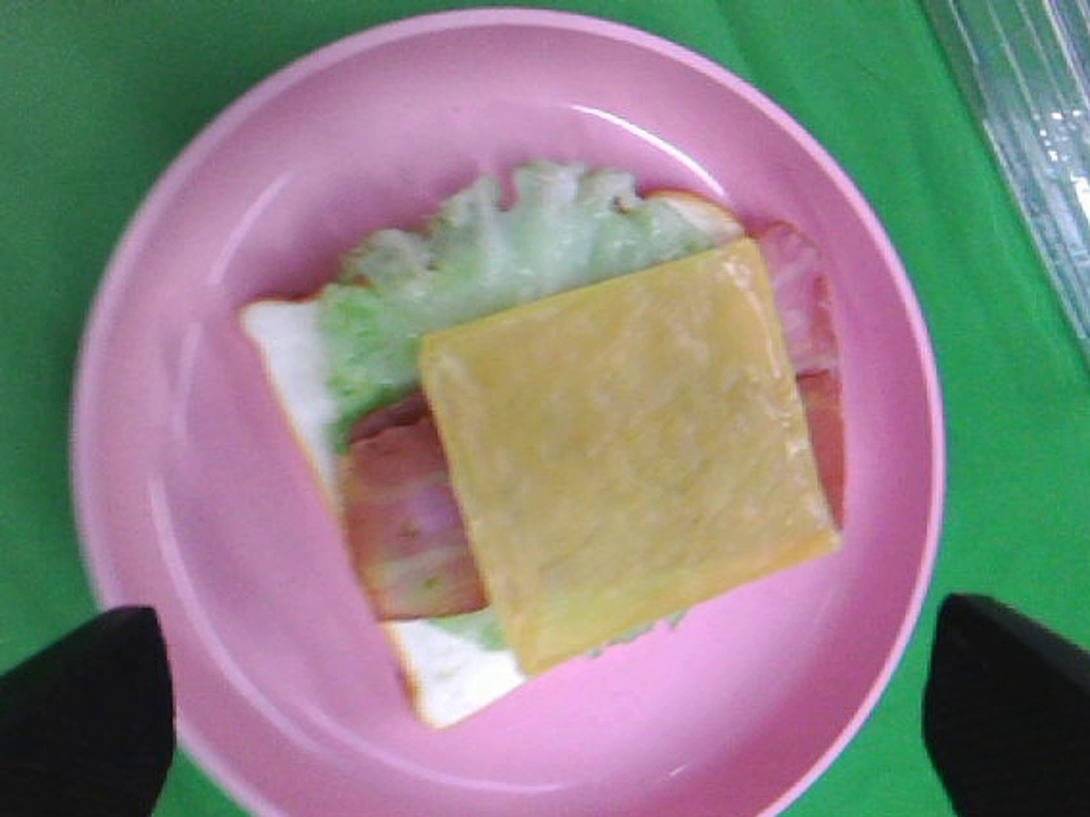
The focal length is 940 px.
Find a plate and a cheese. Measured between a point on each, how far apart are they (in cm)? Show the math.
Plate: pixel (152, 384), depth ≈ 20.8 cm
Cheese: pixel (620, 442), depth ≈ 21.7 cm
Gap in the image plane ≈ 10.4 cm
Depth gap = 21.7 − 20.8 = 0.9 cm
Straight-line distance = √(gap in the image plane² + depth gap²) = √(10.4² + 0.9²) = 10.4 cm
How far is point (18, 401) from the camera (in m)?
0.215
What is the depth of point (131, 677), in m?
0.108
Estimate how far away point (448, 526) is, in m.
0.211
